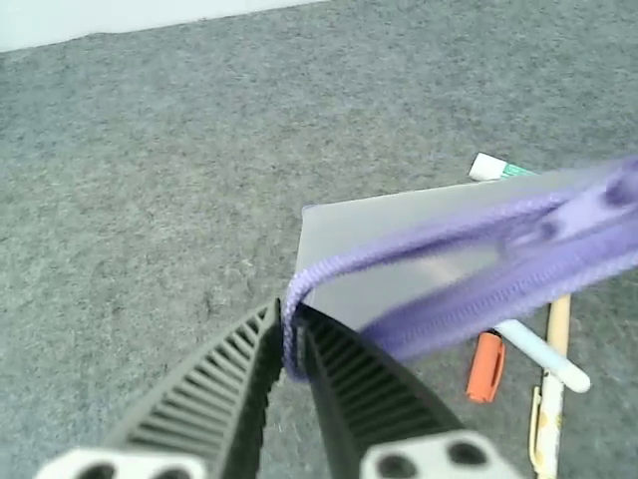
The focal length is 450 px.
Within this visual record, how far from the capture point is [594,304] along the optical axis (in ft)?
0.955

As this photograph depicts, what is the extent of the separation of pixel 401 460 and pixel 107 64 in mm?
455

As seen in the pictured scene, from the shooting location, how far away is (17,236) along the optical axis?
12.75 inches

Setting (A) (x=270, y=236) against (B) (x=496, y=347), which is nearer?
(B) (x=496, y=347)

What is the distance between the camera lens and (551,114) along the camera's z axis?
1.248ft

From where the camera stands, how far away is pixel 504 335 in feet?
0.907

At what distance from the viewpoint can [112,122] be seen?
0.382 m

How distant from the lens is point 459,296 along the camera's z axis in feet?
0.394

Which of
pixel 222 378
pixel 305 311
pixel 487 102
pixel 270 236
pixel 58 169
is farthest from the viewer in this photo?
pixel 487 102

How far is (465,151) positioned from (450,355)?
0.556 ft

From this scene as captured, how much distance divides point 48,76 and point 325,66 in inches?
10.04

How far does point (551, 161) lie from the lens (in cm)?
35.4

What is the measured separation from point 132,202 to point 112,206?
0.047 feet

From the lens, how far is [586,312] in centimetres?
28.8

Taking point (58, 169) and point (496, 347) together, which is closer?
point (496, 347)

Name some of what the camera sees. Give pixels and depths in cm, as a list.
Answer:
- pale yellow pen (550, 409): 25.0 cm
- flat grey fabric pouch (399, 249): 11.8 cm
- white pen (543, 354): 26.4 cm

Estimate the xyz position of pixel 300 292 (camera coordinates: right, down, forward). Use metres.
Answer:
(-0.004, 0.014, 0.119)

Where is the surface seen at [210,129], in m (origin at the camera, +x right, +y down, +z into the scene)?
(-0.089, -0.093, 0.377)
